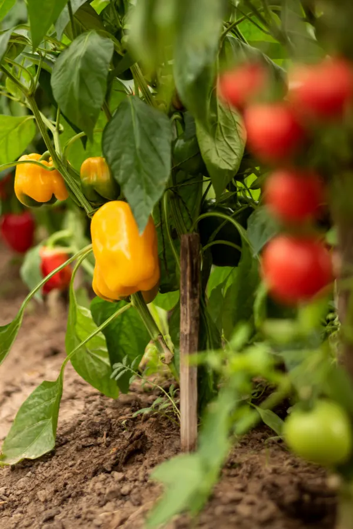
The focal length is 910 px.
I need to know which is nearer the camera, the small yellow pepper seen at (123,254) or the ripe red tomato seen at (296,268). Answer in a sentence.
Of the small yellow pepper seen at (123,254) and the ripe red tomato seen at (296,268), nearest the camera position is the ripe red tomato.
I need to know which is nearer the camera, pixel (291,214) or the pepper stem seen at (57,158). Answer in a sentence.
Of pixel (291,214) and the pepper stem seen at (57,158), nearest the camera position is pixel (291,214).
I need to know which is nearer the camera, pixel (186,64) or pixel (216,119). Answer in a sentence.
Of pixel (186,64) and pixel (216,119), nearest the camera position is pixel (186,64).
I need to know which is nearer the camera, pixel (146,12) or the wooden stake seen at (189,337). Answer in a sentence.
Of pixel (146,12) and the wooden stake seen at (189,337), nearest the camera position is pixel (146,12).
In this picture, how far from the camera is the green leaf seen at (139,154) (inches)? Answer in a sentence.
In this image, the depth of the green leaf seen at (139,154) is roughly 31.3in.
